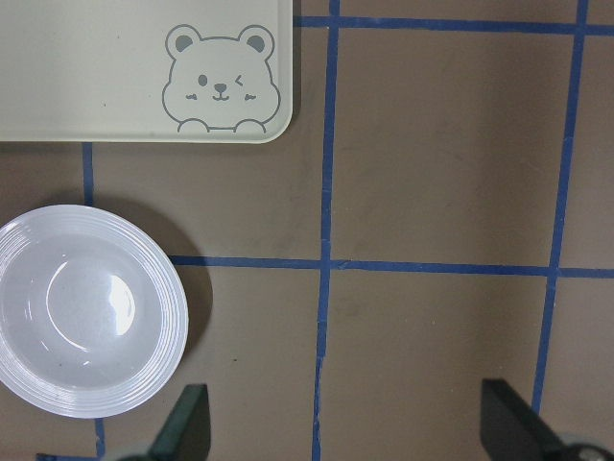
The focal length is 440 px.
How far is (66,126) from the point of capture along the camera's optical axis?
444 millimetres

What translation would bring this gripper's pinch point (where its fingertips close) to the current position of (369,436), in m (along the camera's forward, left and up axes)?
(0.339, -0.053, -0.175)

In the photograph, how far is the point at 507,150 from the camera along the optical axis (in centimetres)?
44.5

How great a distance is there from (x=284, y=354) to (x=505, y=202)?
0.283 metres

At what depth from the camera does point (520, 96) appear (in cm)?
43.6

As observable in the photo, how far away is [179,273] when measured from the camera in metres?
0.470

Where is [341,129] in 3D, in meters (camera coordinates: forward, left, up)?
(0.444, -0.028, 0.098)

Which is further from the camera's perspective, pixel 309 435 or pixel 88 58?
pixel 309 435

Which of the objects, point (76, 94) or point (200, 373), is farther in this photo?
point (200, 373)

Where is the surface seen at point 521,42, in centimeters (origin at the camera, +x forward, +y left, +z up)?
(42.8, -20.2, 17.9)

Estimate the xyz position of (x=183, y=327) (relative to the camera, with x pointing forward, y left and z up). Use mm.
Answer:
(455, 133, -102)

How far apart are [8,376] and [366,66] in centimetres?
48.5

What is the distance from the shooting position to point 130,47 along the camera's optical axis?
1.410 ft

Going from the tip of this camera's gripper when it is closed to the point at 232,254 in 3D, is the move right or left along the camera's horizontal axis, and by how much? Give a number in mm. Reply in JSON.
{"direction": "left", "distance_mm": 95}

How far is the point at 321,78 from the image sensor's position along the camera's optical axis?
0.436m

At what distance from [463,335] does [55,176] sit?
461 mm

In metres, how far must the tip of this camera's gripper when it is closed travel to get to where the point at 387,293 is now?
0.319

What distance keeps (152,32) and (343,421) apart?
45.3cm

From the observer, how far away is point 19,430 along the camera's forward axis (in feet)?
1.656

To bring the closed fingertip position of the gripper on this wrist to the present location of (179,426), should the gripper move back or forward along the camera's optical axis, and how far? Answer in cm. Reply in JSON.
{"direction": "back", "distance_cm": 4.2}

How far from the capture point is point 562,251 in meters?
0.461

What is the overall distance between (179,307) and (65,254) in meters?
0.130

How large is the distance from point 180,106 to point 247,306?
0.711 ft

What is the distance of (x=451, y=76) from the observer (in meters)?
0.434

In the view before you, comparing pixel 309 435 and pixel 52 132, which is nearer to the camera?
pixel 52 132
